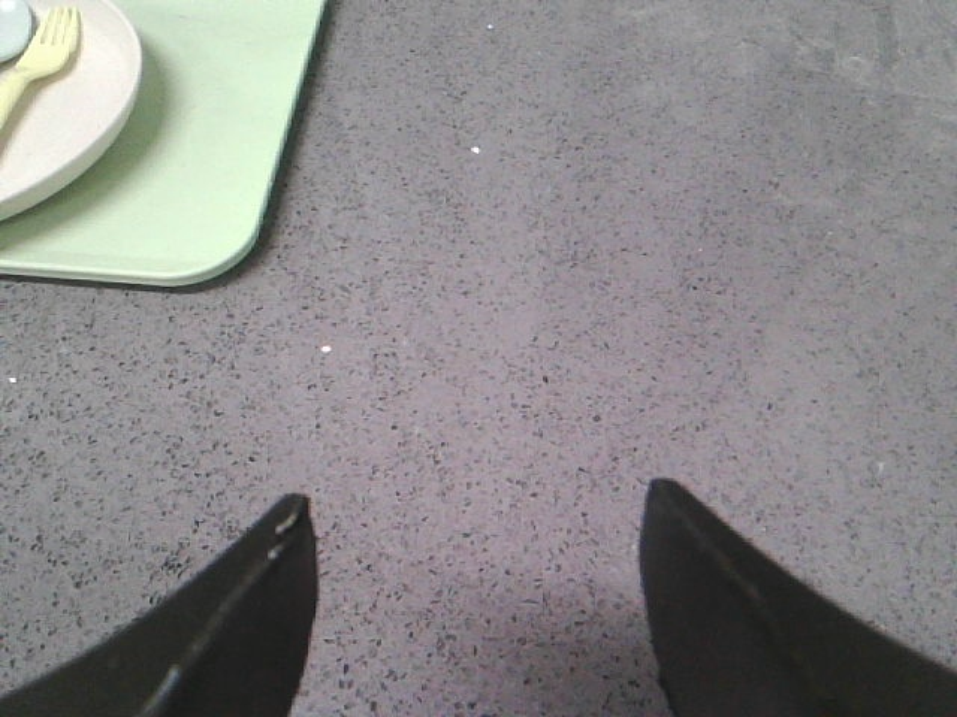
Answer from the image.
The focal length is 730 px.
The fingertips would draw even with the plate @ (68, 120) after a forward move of 293 mm.
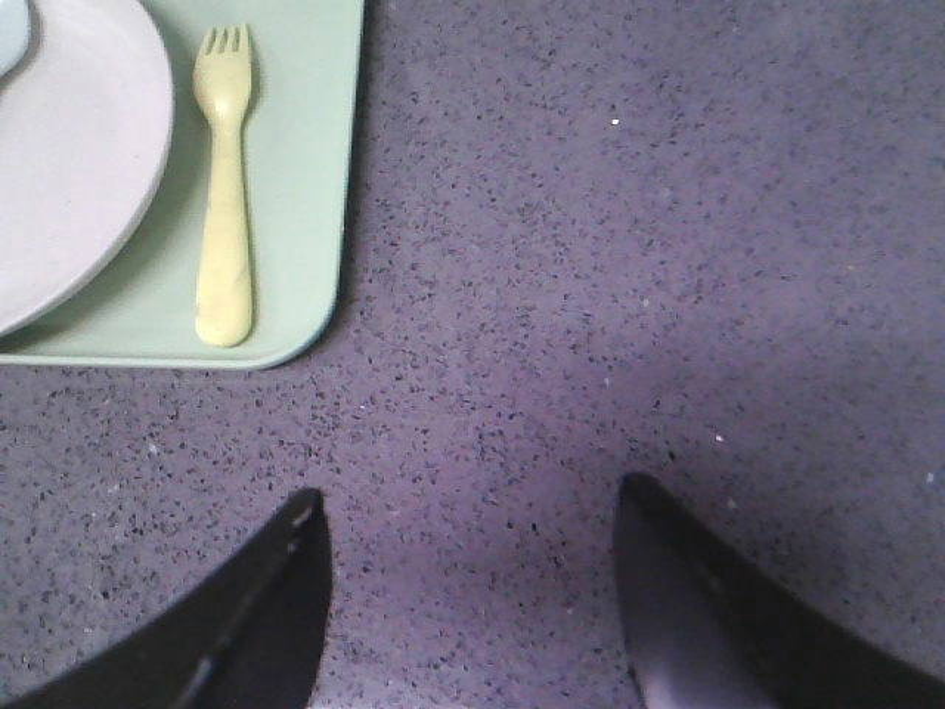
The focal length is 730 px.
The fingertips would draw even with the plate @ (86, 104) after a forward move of 248 mm.
